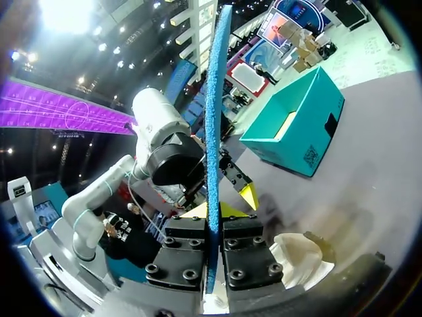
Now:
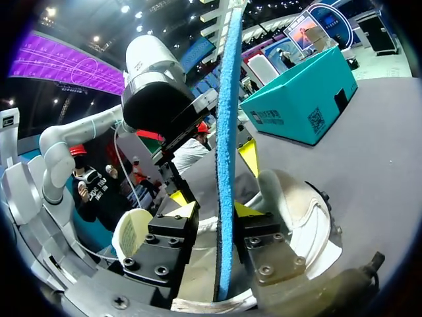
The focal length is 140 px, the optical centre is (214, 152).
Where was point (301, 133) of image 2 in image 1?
[299, 168]
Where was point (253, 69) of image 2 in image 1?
[238, 79]
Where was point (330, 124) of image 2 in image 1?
[323, 153]
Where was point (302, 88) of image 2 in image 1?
[295, 135]
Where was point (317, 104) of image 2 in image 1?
[310, 142]
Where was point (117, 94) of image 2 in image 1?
[113, 132]
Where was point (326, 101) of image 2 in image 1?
[318, 134]
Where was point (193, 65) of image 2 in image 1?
[180, 89]
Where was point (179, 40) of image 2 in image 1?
[161, 68]
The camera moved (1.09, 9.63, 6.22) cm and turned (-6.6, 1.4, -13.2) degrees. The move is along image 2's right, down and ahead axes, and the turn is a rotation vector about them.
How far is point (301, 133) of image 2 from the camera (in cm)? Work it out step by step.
Same point in image 1: (299, 168)
Lens distortion: too large to triangulate
Depth by eye ≈ 26.6 cm
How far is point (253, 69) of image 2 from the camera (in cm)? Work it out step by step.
Same point in image 1: (238, 79)
Lens distortion: too large to triangulate
Depth by eye ≈ 649.9 cm
